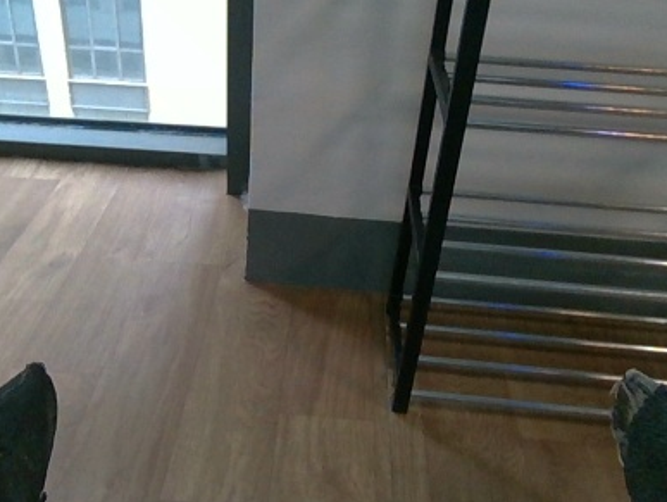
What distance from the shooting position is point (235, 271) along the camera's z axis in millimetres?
973

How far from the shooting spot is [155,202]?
114.1 centimetres

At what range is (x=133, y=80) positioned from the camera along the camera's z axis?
1363 millimetres

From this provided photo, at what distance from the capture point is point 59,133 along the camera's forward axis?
51.75 inches

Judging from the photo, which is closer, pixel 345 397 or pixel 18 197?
pixel 345 397

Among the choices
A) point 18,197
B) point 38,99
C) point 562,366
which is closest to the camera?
point 562,366

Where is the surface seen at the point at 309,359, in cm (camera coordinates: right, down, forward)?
(-3.0, 12.9, 82.5)

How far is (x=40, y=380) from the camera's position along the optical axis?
90 millimetres

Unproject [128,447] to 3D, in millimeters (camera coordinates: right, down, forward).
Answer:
(-212, 203, 694)

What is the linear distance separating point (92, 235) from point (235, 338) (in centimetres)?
34.3

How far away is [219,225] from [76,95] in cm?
54.2

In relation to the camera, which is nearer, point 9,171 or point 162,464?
point 162,464

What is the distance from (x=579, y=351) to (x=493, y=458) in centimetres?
21.2

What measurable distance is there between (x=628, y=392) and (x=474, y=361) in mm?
760

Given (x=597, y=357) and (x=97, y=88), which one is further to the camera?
(x=97, y=88)

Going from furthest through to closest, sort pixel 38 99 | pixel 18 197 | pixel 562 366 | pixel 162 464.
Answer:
pixel 38 99 > pixel 18 197 > pixel 562 366 > pixel 162 464

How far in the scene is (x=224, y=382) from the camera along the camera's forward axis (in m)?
0.78

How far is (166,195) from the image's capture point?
1.17m

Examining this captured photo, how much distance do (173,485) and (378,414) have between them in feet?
0.77

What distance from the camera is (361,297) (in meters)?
0.94

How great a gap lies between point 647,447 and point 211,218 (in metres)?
1.04

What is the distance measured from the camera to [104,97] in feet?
4.55

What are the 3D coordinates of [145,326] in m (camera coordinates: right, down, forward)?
(-0.238, 0.096, 0.853)
